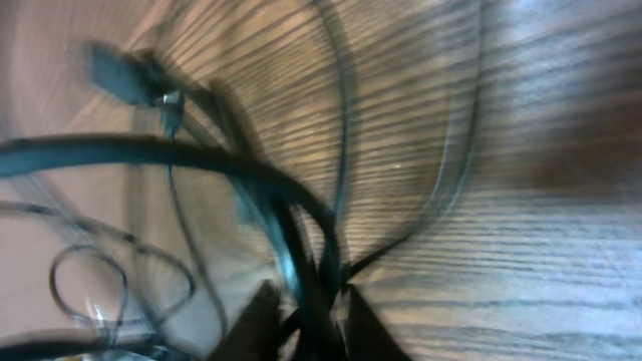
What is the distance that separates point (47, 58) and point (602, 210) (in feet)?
1.501

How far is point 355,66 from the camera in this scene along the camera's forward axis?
11.8 cm

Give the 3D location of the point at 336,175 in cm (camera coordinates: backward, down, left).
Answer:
(-14.2, -0.1, -0.8)

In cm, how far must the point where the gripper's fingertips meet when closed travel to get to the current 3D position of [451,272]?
5.8

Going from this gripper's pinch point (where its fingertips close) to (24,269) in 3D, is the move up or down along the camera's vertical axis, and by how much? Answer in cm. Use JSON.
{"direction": "down", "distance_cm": 14.8}

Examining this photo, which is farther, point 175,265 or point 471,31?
point 175,265

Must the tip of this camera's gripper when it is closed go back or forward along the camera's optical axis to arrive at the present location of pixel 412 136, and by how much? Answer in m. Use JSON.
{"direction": "forward", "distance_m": 0.019}

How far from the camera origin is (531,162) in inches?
3.69

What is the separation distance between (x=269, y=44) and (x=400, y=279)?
4.57 inches

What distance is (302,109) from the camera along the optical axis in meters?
0.141

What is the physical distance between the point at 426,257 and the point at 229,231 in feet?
0.437

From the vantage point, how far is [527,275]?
0.105 m

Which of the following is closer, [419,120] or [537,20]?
[537,20]

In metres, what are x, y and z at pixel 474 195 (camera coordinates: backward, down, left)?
(-0.107, 0.005, -0.052)

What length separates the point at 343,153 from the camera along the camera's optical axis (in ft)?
0.445

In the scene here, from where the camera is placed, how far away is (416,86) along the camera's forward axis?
10.7cm

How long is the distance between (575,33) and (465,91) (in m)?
0.028

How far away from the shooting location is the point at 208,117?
18.3 centimetres

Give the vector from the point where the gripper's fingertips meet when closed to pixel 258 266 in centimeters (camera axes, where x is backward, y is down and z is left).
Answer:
(-11.4, 2.1, 3.8)

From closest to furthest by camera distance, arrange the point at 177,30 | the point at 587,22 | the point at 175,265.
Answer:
the point at 587,22, the point at 177,30, the point at 175,265

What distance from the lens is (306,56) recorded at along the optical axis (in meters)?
0.131

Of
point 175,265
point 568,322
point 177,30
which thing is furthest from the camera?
point 175,265

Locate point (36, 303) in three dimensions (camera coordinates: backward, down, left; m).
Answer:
(-0.657, 0.254, 0.574)

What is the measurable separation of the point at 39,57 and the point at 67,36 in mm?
112

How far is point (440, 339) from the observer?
0.137 meters
